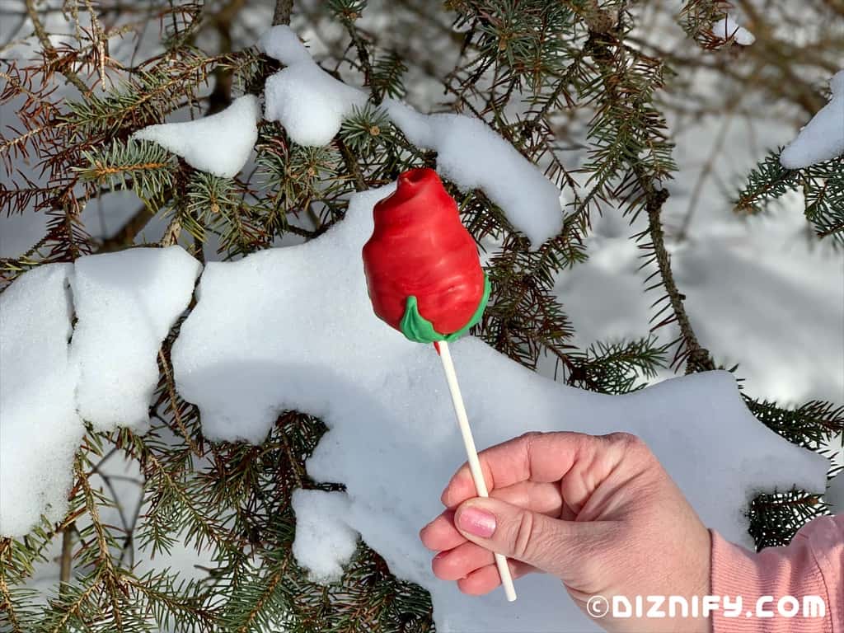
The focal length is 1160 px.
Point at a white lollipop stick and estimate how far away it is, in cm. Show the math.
Position in the image: (472, 455)
Edges: (440, 341), (511, 599)
Size in the image = sqrt((511 - 440)^2 + (599 - 341)^2) = 268 px
Real size ≈ 11.7 cm
Depth = focal length * real size / size in the image = 1160 * 11.7 / 268 = 50.6 cm
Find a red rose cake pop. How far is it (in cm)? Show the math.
Position in the image: (430, 287)
Edges: (403, 175), (508, 597)
Size in the image = sqrt((508 - 403)^2 + (597 - 175)^2) = 435 px
Real size ≈ 17.6 cm
Depth = focal length * real size / size in the image = 1160 * 17.6 / 435 = 46.9 cm
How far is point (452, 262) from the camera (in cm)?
46.9
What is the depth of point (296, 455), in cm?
59.1
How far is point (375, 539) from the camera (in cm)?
57.3
